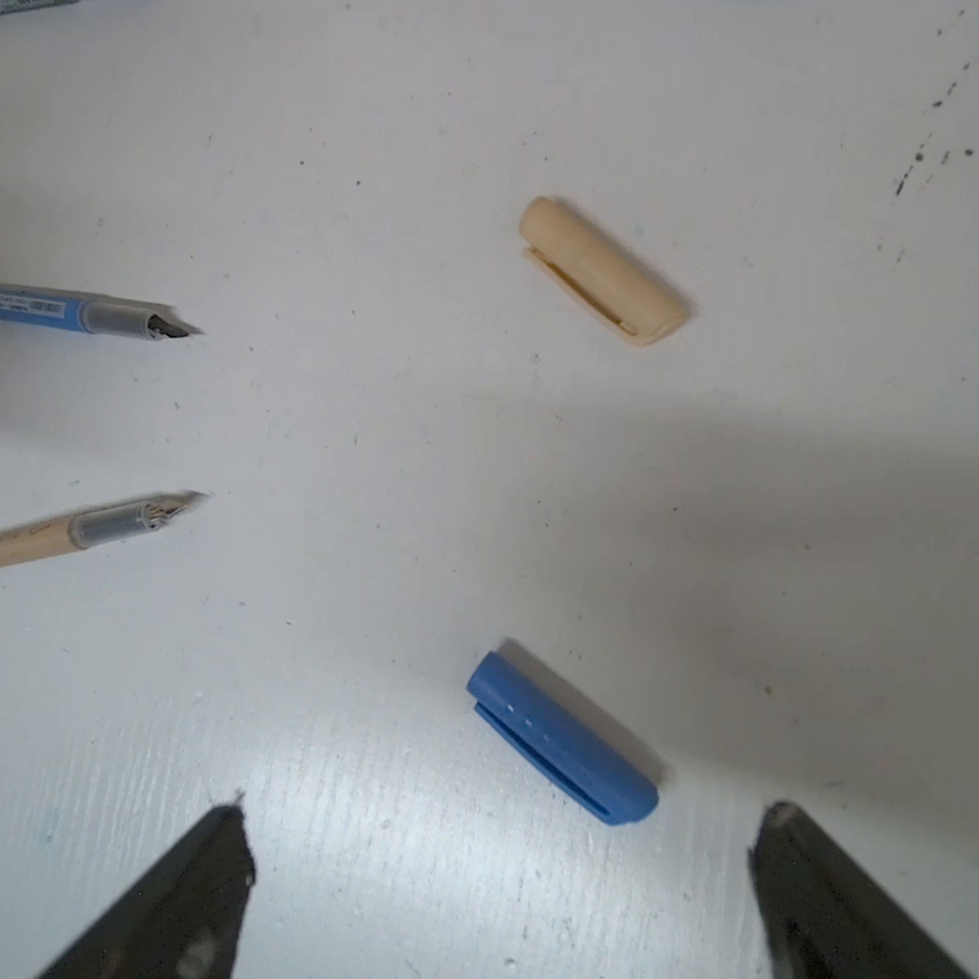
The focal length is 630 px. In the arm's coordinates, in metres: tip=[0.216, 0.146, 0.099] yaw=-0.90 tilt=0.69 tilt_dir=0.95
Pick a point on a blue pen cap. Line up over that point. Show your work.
Blue pen cap: at (570, 754)
Spot straight below the gripper: (560, 737)
Error right in the image: about 0.003 m
Error up in the image: about -0.003 m
Image right, in the arm's axes = (cos(yaw), sin(yaw)) = (cos(-0.90), sin(-0.90)) = (0.622, -0.783)
Image up, in the arm's axes = (-sin(yaw), cos(yaw)) = (0.783, 0.622)
Move = error right * image right + error up * image up = 0.003 * (0.622, -0.783) + (-0.003) * (0.783, 0.622) = (0.000, -0.004) m
New position = tip + move = (0.216, 0.146) + (0.000, -0.004) = (0.216, 0.142) m
Length of the move = sqrt(0.000^2 + (-0.004)^2) = 0.004 m
Lined up before moving (within 0.02 m)? 0.004 < 0.02, so yes
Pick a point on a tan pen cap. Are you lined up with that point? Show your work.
Tan pen cap: at (570, 250)
Spot straight below the gripper: (560, 737)
Error right in the image: about 0.006 m
Error up in the image: about 0.133 m
Image right, in the arm's axes = (cos(yaw), sin(yaw)) = (cos(-0.90), sin(-0.90)) = (0.622, -0.783)
Image up, in the arm's axes = (-sin(yaw), cos(yaw)) = (0.783, 0.622)
Move = error right * image right + error up * image up = 0.006 * (0.622, -0.783) + 0.133 * (0.783, 0.622) = (0.108, 0.078) m
New position = tip + move = (0.216, 0.146) + (0.108, 0.078) = (0.324, 0.224) m
Length of the move = sqrt(0.108^2 + 0.078^2) = 0.133 m
Lined up (within 0.02 m)? 0.133 >= 0.02, so no
